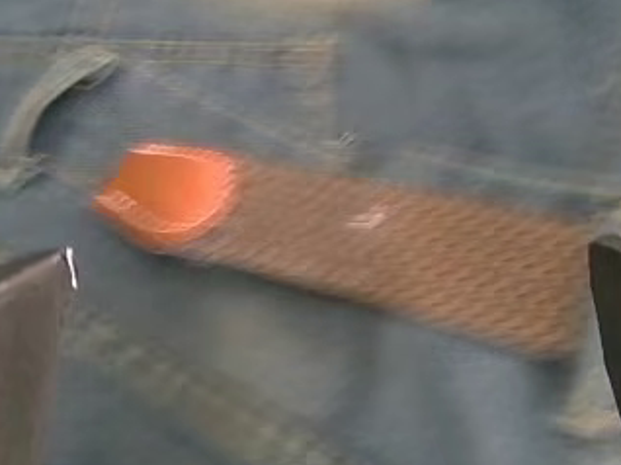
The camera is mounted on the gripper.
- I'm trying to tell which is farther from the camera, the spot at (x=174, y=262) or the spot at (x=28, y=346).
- The spot at (x=174, y=262).
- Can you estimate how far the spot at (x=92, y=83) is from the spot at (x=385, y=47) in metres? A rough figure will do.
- 0.09 m.
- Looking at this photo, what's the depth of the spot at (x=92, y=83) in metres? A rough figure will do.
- 0.24 m.
